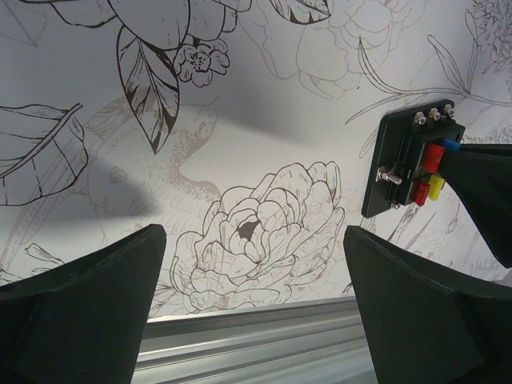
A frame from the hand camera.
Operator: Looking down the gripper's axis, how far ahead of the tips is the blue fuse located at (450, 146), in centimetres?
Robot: approx. 7.5 cm
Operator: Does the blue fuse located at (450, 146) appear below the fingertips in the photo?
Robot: no
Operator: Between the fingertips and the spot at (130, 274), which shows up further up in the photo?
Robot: the fingertips
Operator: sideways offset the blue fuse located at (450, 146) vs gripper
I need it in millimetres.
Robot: right: 136 mm
